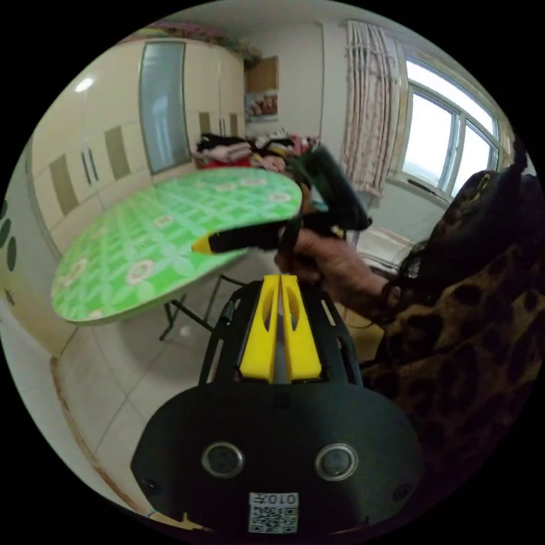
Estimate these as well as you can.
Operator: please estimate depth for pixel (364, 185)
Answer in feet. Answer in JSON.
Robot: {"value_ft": 5.9}
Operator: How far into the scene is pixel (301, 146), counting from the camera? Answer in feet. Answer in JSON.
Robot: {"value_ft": 6.5}
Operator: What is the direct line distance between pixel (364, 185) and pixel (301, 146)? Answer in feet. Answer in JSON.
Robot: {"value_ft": 3.8}
